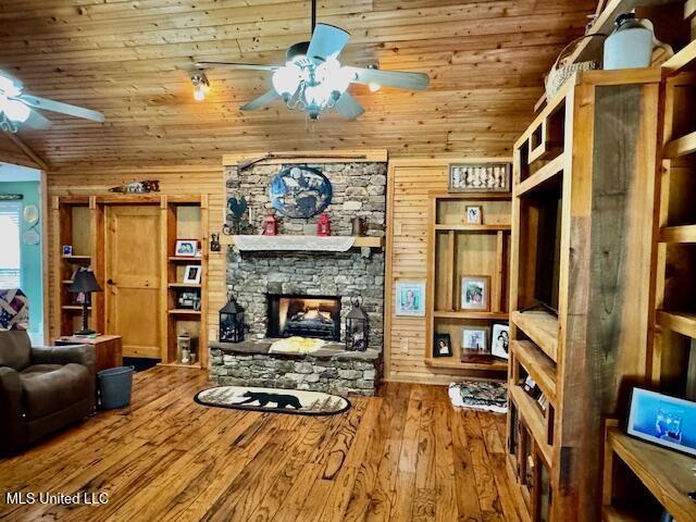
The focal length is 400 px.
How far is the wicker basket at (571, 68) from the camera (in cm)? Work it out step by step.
Edges: (605, 35), (546, 102)
Physical span ≈ 42.8 cm
Apparent span = √((605 − 546)² + (102 − 35)²) = 89 px
Depth = focal length × physical span / apparent span = 400 × 42.8 / 89 = 192.4 cm
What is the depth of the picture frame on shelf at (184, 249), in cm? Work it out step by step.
Edges: (174, 248), (198, 248)
Physical span ≈ 32.5 cm
Apparent span = 198 − 174 = 24 px
Depth = focal length × physical span / apparent span = 400 × 32.5 / 24 = 541.7 cm
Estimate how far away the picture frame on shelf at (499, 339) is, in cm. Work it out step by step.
Edges: (500, 323), (499, 358)
Physical span ≈ 40.1 cm
Apparent span = √((500 − 499)² + (358 − 323)²) = 35 px
Depth = focal length × physical span / apparent span = 400 × 40.1 / 35 = 458.3 cm
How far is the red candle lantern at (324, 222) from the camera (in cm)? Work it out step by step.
Edges: (324, 212), (323, 236)
Physical span ≈ 28.6 cm
Apparent span = √((324 − 323)² + (236 − 212)²) = 24 px
Depth = focal length × physical span / apparent span = 400 × 28.6 / 24 = 476.7 cm
